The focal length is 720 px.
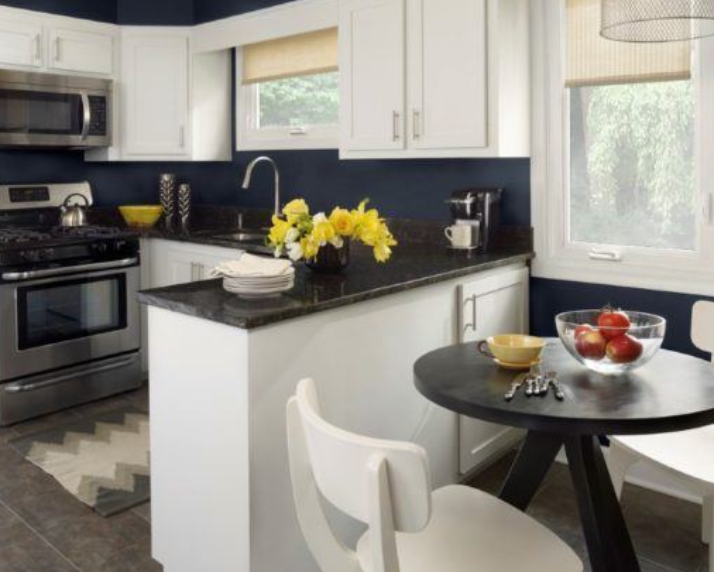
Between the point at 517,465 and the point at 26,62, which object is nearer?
the point at 517,465

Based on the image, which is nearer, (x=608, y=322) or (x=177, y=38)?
(x=608, y=322)

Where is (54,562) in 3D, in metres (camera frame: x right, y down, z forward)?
(-1.00, 0.91, 2.39)

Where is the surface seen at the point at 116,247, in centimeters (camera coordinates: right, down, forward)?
(-135, -21, 395)

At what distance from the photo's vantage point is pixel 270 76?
168 inches

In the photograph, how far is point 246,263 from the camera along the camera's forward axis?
7.21 feet

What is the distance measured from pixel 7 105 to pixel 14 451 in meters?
1.83

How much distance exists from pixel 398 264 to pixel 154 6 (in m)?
2.63

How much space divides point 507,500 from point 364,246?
73.8 inches

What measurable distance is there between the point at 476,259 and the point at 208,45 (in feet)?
7.53

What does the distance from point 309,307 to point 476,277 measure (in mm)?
1090

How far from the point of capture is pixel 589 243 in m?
3.22

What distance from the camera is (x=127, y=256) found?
402 centimetres

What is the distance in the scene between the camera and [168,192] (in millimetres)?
4656

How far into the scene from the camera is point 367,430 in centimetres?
236

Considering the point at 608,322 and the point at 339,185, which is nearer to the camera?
the point at 608,322

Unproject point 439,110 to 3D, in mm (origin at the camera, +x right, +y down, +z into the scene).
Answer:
(362, -774, 3155)

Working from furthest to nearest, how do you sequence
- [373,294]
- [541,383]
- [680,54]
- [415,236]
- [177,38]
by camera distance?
[177,38] → [415,236] → [680,54] → [373,294] → [541,383]

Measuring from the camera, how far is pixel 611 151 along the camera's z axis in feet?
10.3

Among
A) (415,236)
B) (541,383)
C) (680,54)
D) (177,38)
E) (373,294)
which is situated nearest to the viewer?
(541,383)

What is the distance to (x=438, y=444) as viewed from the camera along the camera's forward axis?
277 cm

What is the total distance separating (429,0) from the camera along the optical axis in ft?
10.2

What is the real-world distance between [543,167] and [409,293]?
1.11 metres
